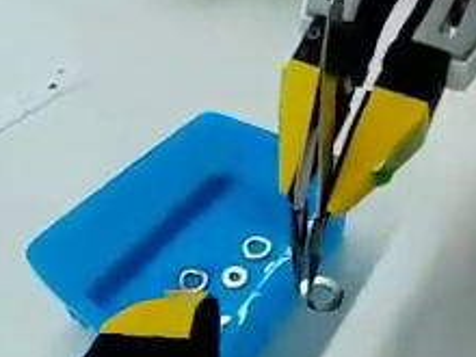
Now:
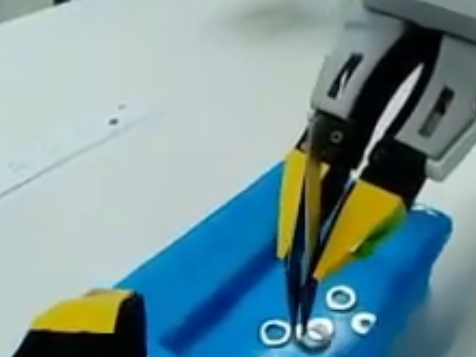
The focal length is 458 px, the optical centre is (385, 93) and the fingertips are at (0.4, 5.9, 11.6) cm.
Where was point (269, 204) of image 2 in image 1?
[190, 153]
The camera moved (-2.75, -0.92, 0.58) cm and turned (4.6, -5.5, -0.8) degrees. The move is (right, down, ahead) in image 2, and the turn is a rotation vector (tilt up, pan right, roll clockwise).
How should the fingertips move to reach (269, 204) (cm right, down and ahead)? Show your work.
Match in image 1: (190, 153)
Lens distortion: too large to triangulate
Depth by eye: about 28.6 cm
Right of the camera: about -7.6 cm
Down from the camera: about 7.3 cm
Offset = (right, down, depth) - fingertips = (-7.6, 7.3, 28.6) - (0.4, 5.9, 11.6) = (-8.0, 1.4, 17.0) cm
Between the fingers? no
